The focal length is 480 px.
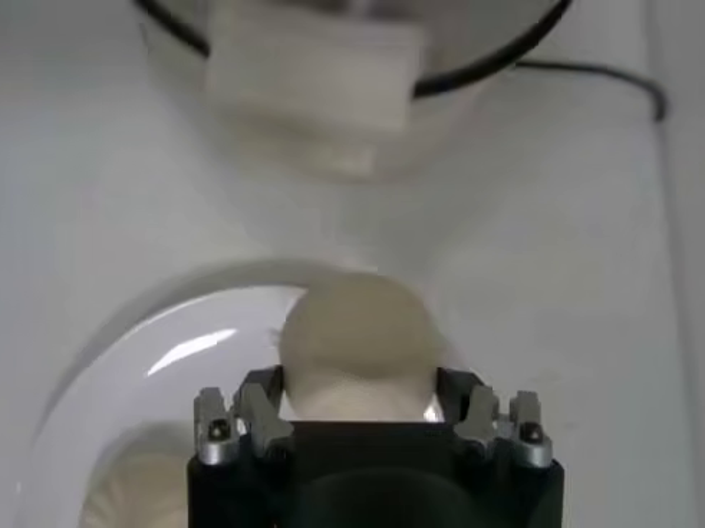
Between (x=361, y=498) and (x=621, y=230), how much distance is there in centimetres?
38.4

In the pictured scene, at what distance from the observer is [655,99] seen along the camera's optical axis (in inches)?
17.76

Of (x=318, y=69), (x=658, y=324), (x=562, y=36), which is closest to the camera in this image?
(x=318, y=69)

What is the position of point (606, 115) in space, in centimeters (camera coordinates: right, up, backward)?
(23.2, 13.6, -44.2)

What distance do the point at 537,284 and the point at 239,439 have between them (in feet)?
1.018

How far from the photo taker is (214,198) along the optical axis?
36.8 centimetres

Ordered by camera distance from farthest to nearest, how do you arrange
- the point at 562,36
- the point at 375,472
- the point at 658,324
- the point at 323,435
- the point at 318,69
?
the point at 562,36 → the point at 658,324 → the point at 318,69 → the point at 323,435 → the point at 375,472

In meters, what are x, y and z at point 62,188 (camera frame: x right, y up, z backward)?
(-0.219, 0.057, -0.351)

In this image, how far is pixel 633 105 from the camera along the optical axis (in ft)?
1.474

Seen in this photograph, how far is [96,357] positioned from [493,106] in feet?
1.230

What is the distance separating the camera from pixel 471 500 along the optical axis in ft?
0.436

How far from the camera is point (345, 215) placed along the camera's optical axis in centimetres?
38.2

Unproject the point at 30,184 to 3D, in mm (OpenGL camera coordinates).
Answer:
(-242, 60, -348)

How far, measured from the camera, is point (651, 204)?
1.412ft

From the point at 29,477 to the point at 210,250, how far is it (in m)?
0.188

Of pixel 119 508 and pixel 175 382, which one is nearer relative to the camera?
pixel 119 508

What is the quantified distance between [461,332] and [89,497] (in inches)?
11.00

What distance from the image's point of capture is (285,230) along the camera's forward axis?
0.372 meters

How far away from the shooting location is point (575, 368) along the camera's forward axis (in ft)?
1.272

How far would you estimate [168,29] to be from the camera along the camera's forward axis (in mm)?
237

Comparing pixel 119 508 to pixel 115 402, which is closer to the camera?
pixel 119 508

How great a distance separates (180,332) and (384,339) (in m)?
0.168

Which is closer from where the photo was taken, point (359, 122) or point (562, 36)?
point (359, 122)
